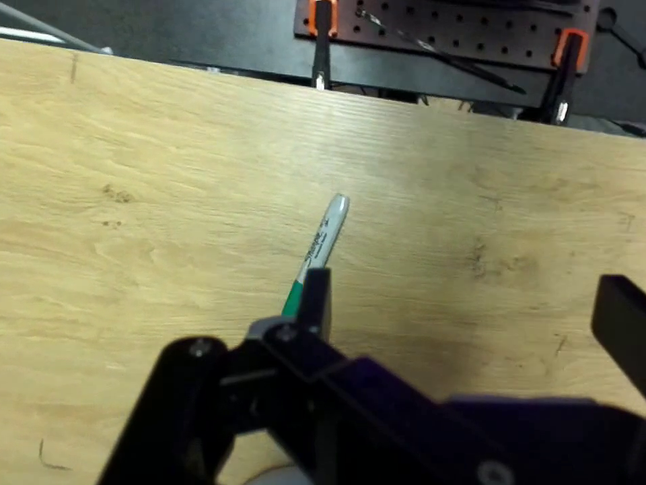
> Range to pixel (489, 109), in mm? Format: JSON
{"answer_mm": 517}
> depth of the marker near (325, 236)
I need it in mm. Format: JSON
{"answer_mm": 448}
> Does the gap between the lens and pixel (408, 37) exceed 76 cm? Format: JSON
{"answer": false}
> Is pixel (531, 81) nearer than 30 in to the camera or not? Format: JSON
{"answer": true}
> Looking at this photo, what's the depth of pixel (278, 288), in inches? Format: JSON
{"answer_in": 18.4}
